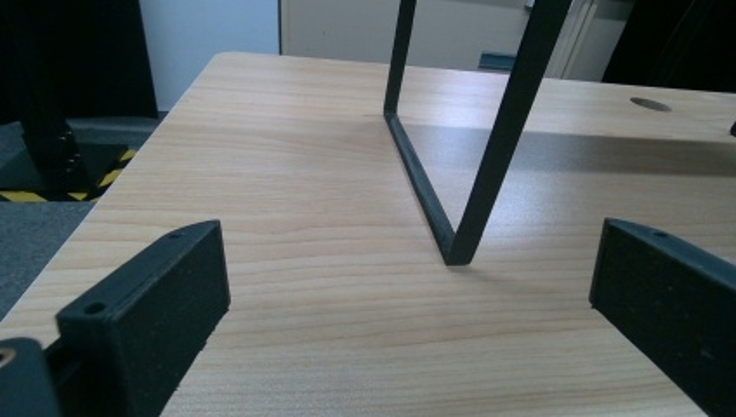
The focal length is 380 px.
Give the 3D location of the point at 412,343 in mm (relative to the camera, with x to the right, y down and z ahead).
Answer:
(18, 53, 148)

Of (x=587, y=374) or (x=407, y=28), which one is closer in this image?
(x=587, y=374)

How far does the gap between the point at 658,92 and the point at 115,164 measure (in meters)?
1.47

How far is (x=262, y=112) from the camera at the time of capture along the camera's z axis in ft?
1.05

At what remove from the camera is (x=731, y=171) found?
1.084 ft

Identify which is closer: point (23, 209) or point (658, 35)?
point (23, 209)

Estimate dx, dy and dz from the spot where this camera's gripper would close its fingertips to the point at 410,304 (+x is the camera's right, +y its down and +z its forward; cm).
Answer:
(0.9, 3.6, 5.2)

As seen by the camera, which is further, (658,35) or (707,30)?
(658,35)

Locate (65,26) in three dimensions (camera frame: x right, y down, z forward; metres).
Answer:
(-0.951, -0.571, 1.178)

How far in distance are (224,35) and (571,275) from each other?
146.7cm

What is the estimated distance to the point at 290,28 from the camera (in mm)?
1384

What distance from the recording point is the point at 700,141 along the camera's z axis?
0.39 metres

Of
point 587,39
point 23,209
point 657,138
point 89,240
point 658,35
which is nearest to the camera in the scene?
point 89,240

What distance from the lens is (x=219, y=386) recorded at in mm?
126

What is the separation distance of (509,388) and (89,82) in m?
1.61

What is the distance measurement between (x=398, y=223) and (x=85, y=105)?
5.154 ft

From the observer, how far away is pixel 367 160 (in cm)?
27.0

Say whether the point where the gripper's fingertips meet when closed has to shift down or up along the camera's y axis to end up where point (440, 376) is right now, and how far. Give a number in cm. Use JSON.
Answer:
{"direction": "down", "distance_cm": 5.5}

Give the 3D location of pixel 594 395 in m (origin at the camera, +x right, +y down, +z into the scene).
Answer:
(0.085, 0.070, 0.138)

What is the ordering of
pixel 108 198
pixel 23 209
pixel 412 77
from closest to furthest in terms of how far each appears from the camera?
pixel 108 198 → pixel 412 77 → pixel 23 209

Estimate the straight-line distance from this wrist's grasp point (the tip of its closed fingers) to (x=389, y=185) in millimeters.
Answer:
134

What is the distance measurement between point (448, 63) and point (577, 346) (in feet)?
5.06

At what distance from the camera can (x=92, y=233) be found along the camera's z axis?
178 mm

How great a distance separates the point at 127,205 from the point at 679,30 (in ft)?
5.60

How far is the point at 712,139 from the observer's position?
39.6cm

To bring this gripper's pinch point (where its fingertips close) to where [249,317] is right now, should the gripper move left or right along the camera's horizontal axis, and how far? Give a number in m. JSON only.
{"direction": "left", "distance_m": 0.058}

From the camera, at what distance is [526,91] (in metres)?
0.14
